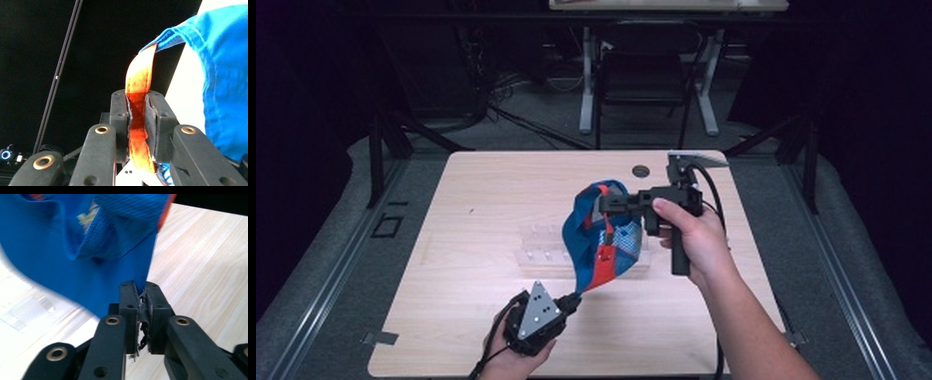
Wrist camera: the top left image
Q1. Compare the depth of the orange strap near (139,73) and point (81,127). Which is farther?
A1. Point (81,127), I'd say.

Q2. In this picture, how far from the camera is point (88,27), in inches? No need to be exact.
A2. Point (88,27) sits about 42 inches away.

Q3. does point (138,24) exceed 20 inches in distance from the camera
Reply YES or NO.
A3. YES.

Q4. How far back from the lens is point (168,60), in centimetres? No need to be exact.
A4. The camera is 118 centimetres from point (168,60).

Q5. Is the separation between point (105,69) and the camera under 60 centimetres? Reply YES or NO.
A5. NO.

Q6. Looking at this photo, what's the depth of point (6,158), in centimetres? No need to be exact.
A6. Point (6,158) sits about 110 centimetres away.

